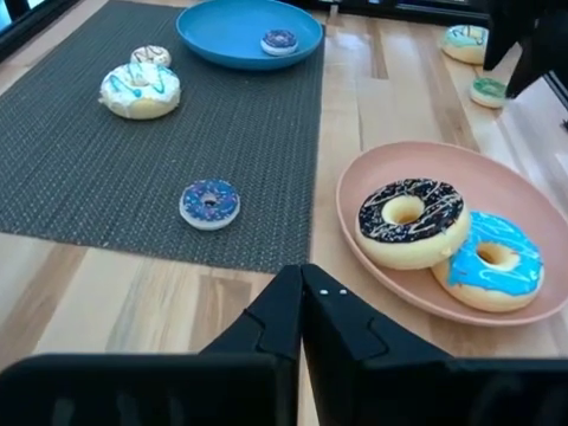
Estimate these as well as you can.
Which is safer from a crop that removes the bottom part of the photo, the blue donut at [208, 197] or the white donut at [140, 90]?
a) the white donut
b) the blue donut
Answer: a
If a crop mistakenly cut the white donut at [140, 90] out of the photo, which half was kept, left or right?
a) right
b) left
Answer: a
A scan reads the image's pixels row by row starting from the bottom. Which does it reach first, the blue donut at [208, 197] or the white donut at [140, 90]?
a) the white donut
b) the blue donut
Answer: b
